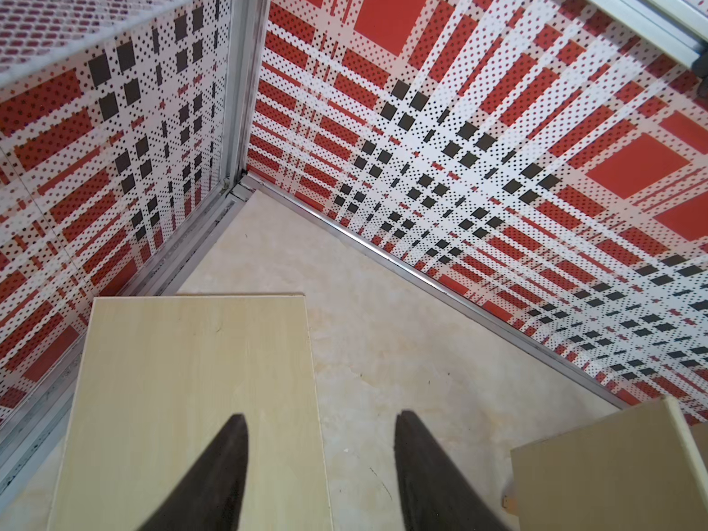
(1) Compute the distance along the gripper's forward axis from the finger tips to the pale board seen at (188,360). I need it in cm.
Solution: 24.9 cm.
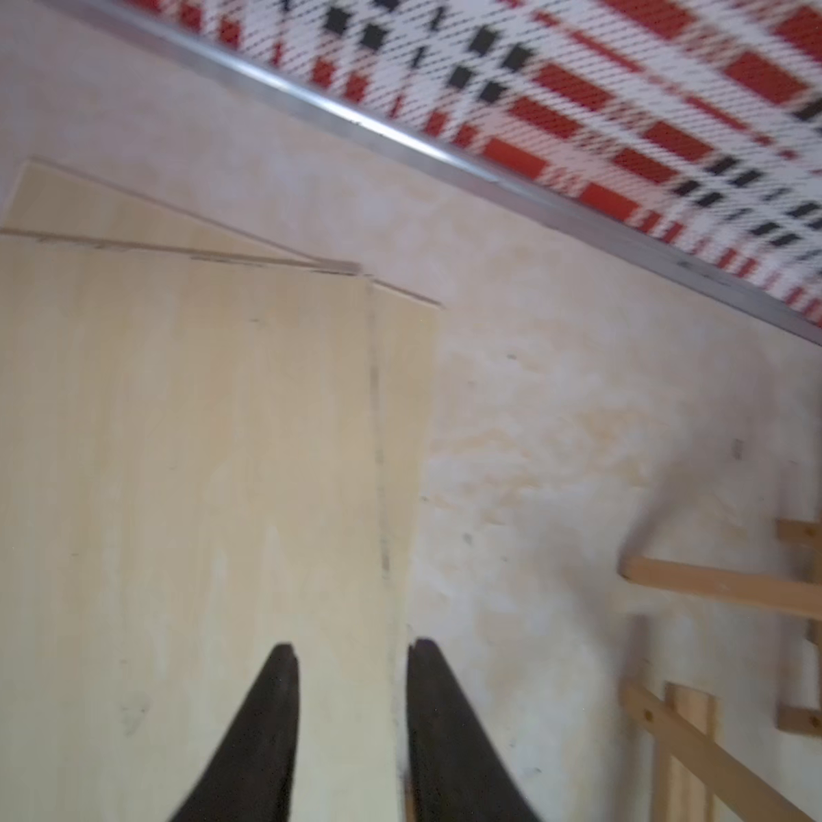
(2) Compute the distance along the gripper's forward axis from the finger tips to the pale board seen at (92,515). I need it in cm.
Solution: 14.8 cm.
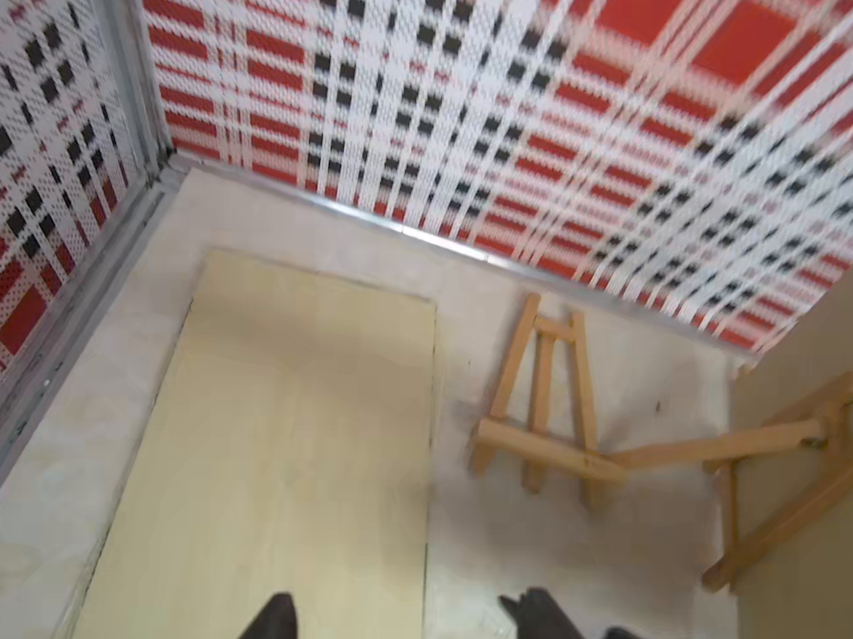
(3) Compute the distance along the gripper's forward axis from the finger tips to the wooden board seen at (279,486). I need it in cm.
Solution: 29.1 cm.
